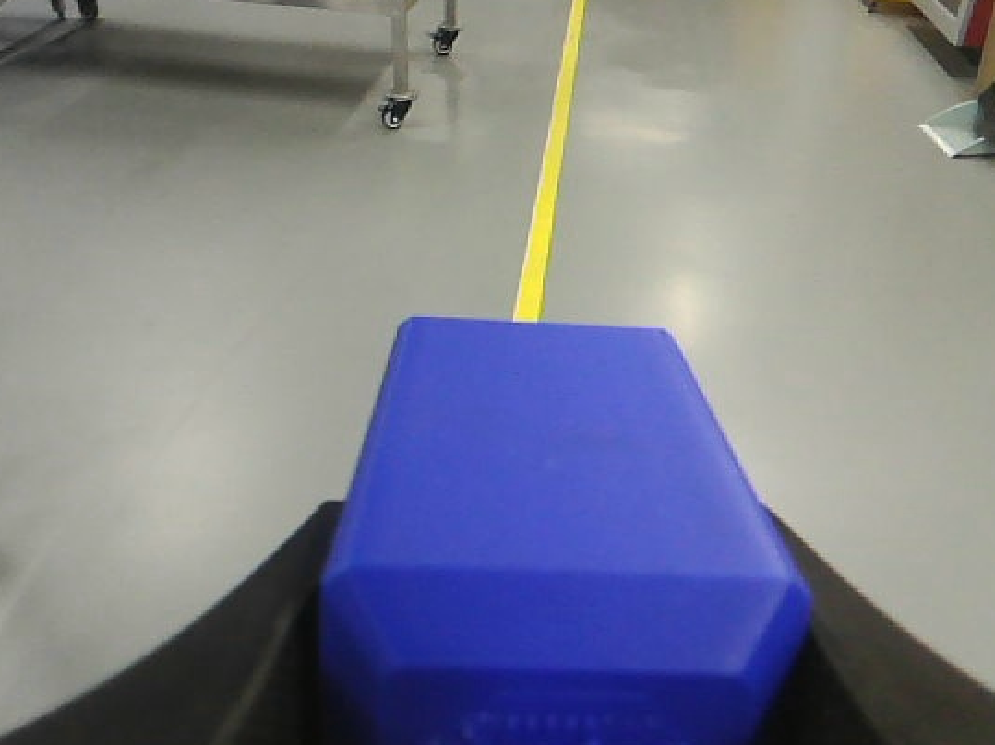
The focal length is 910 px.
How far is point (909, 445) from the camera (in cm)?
173.0
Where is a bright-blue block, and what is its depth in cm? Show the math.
Pixel: (567, 592)
Opposite edges: (327, 566), (792, 566)
Span in pixels = 792 − 327 = 465 px
Physical span ≈ 4.5 cm
Distance from the camera = focal length × physical span / span in pixels = 910 × 4.5 / 465 = 8.8 cm
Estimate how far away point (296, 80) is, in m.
3.117
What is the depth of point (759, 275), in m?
2.222
